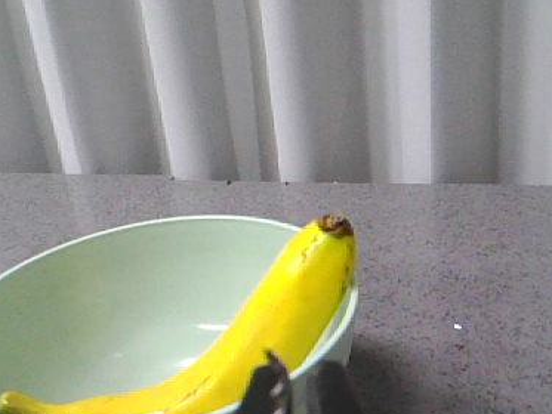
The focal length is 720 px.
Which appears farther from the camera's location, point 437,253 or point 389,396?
point 437,253

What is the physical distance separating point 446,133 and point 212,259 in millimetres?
342

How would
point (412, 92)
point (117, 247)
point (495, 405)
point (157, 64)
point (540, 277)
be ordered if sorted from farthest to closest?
point (157, 64)
point (412, 92)
point (540, 277)
point (117, 247)
point (495, 405)

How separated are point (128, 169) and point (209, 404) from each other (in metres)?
0.558

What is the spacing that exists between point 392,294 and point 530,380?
0.126 m

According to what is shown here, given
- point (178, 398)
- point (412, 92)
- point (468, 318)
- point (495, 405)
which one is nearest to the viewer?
point (178, 398)

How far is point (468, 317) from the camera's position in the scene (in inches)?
18.77

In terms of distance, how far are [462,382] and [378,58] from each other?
1.211 feet

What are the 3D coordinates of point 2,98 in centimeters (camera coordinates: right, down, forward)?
(-32.4, -12.9, 87.2)

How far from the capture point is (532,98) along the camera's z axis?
66.2cm

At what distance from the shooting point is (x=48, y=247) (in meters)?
0.666

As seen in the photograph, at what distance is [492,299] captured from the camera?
0.494 meters

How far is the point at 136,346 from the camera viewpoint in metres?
0.429

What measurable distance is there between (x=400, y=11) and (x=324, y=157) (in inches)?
6.64

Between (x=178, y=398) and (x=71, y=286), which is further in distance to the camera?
(x=71, y=286)

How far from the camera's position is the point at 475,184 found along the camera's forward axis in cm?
71.2

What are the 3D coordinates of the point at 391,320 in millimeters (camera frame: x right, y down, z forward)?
(78, 76, 484)

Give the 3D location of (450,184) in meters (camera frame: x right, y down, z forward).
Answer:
(0.172, -0.022, 0.709)

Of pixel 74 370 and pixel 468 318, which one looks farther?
pixel 468 318

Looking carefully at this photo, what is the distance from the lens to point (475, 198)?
0.652 meters

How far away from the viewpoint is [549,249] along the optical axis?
0.548 metres

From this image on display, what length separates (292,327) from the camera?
0.332 metres

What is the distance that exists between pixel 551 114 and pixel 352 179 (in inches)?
8.03
